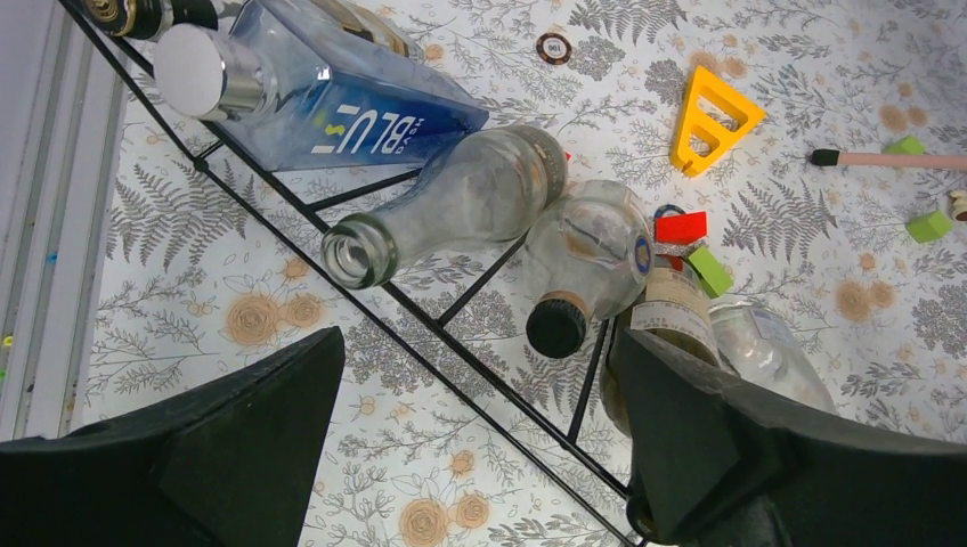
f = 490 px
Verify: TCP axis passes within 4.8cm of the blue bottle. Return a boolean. false
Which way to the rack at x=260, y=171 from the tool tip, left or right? left
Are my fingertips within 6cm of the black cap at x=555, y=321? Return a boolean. false
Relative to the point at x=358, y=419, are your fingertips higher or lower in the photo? higher
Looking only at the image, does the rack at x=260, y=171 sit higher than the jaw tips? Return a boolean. true
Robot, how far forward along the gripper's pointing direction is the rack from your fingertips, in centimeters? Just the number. 11
